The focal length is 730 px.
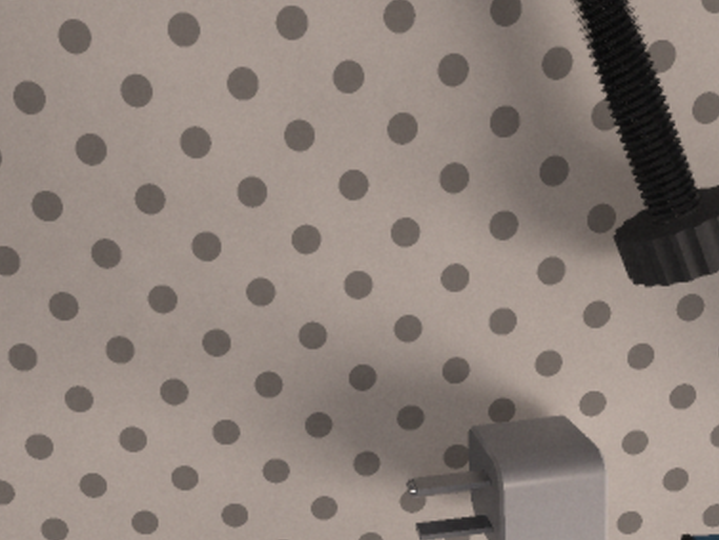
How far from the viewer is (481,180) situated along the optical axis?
0.611ft

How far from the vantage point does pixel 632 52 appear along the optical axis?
0.17m

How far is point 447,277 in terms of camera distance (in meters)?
0.19

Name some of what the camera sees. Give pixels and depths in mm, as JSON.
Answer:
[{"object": "bolt", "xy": [677, 212], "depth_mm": 173}, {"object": "charger", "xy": [527, 489], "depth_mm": 168}]

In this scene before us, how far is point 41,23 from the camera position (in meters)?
0.17

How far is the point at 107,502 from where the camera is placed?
18.9 cm
